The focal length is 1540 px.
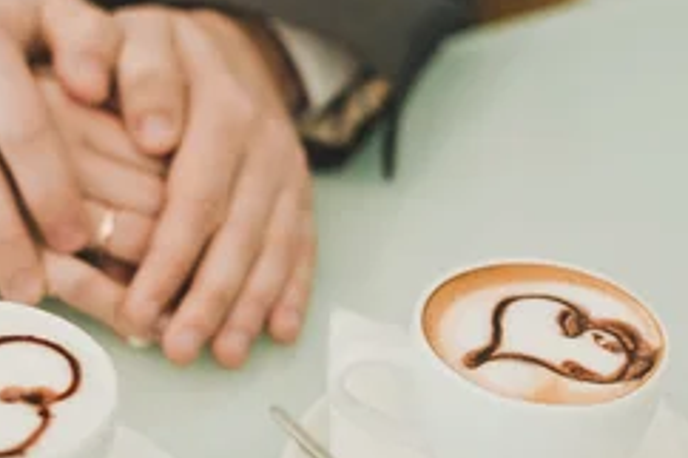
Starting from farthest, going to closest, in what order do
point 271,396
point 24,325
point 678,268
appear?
1. point 678,268
2. point 271,396
3. point 24,325

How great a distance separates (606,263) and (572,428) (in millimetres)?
300

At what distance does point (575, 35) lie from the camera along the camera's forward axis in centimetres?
114

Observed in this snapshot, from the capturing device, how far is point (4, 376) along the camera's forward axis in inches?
22.9

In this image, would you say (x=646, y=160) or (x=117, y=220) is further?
(x=646, y=160)

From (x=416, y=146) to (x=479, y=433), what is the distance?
1.27 feet

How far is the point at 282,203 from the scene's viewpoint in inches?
34.2

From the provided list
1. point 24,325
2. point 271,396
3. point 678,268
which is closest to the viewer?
point 24,325

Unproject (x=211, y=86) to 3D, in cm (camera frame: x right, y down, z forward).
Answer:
(-8, -8, 89)

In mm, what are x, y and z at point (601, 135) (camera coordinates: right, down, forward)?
(167, -61, 1037)

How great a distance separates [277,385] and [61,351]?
20cm

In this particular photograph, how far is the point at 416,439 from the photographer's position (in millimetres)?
715

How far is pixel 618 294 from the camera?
0.71 m

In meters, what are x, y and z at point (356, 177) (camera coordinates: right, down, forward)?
(0.01, -0.03, 0.97)

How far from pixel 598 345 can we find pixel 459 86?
0.42 metres

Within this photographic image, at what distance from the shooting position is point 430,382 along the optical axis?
654 millimetres

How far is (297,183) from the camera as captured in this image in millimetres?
885

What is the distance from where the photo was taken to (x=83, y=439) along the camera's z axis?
555mm

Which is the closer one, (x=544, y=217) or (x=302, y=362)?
(x=302, y=362)

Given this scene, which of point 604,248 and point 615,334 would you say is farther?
point 604,248

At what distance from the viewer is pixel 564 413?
624 millimetres

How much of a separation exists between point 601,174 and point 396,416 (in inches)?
13.2

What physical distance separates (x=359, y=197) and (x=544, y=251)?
116 mm
